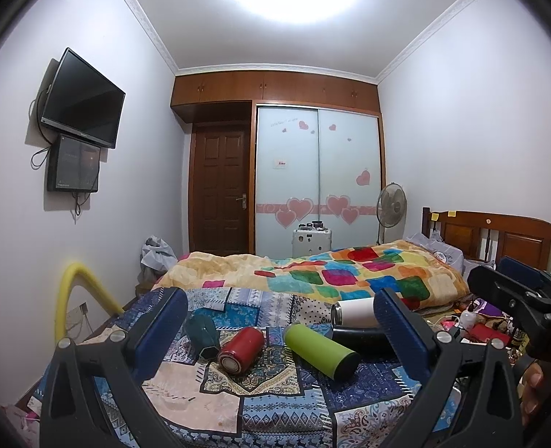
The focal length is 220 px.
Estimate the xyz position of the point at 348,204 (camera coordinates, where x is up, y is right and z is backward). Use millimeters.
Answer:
(214, 811, -2398)

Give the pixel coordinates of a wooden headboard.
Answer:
[502, 238]

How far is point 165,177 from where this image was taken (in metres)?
2.300

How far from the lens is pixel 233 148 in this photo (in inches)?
113.46

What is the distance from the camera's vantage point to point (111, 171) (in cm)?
127.2

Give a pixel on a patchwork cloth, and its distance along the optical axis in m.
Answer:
(281,402), 0.268 m

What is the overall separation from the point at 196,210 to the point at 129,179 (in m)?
1.402

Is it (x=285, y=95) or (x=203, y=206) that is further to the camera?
(x=203, y=206)

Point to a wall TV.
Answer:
[81, 100]

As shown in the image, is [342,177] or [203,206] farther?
[203,206]

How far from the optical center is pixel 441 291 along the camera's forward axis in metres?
0.831

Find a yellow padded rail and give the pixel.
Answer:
(61,299)

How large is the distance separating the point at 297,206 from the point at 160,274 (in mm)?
1532

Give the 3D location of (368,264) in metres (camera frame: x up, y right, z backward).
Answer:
(-0.228, 0.518, -1.155)

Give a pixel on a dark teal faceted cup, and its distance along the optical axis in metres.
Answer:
[202,334], 0.405 metres

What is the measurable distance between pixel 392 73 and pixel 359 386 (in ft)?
9.173

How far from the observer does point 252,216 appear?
2.361 m

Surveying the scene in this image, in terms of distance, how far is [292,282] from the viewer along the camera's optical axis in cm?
87.5

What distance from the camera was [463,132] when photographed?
108.2 centimetres

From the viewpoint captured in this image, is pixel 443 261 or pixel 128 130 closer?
pixel 443 261

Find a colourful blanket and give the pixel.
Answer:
(335, 278)

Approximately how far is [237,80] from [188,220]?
6.338 ft

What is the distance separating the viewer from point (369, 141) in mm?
2344
